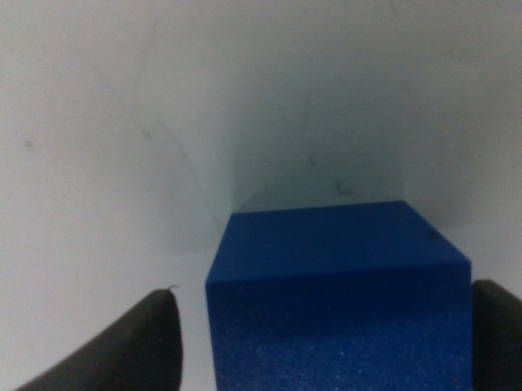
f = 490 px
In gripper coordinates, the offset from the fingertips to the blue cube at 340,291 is 0.3 cm right, 2.0 cm up and 1.8 cm back.
